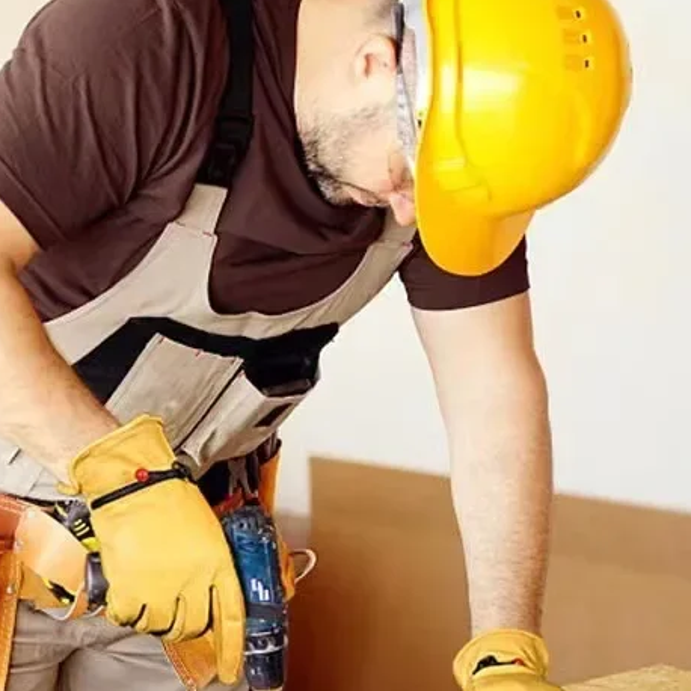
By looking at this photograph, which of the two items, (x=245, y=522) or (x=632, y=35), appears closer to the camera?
(x=245, y=522)

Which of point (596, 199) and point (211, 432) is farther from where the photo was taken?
point (596, 199)

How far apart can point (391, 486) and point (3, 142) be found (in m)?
2.23

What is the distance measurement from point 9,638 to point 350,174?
26.7 inches

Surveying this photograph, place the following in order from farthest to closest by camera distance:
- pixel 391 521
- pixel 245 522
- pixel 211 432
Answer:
pixel 391 521
pixel 211 432
pixel 245 522

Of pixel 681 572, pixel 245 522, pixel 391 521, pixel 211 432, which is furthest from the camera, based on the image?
pixel 391 521

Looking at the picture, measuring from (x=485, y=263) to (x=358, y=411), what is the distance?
2.08 metres

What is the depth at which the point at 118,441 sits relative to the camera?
5.45 ft

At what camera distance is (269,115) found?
1866mm

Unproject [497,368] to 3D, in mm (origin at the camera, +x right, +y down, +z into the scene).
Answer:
(194, 30, 2204)

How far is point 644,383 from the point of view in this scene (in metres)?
3.25

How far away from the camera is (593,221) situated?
3.33 m

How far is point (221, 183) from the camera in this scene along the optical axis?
1869 millimetres

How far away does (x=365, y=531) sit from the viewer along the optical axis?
12.6 ft

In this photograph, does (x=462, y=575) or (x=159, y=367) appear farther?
(x=462, y=575)

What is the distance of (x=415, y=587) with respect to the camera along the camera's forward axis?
3.72 m

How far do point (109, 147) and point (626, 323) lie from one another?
1753mm

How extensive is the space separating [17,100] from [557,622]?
1.98 meters

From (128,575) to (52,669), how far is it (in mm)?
494

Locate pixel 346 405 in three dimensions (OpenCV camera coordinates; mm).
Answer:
(2, 140, 4016)

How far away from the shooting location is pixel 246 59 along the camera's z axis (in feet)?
6.05

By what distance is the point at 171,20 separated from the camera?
1.74m

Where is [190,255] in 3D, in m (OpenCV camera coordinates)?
(-0.17, -0.10, 1.89)
